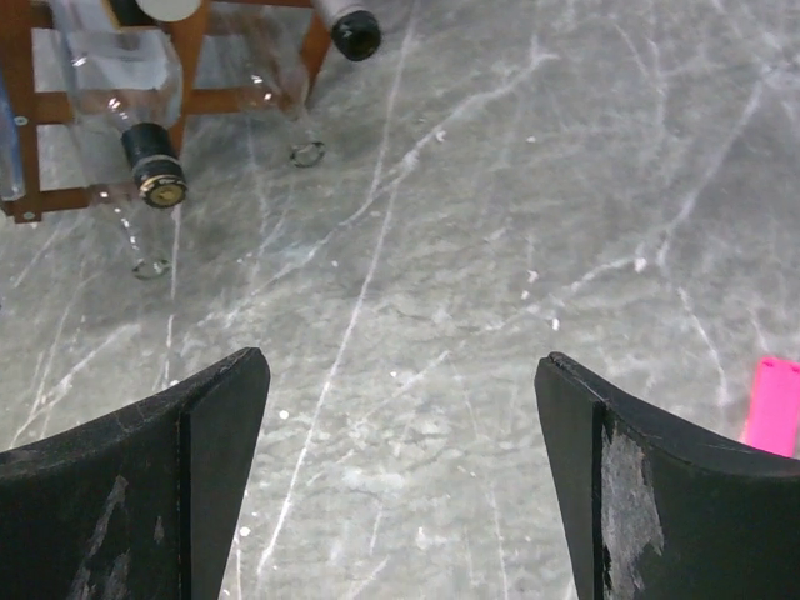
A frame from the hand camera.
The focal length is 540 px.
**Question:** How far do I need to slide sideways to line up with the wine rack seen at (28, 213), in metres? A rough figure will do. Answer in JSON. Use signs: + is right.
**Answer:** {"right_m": -0.32}

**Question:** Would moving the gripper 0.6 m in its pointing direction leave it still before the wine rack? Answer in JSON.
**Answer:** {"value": false}

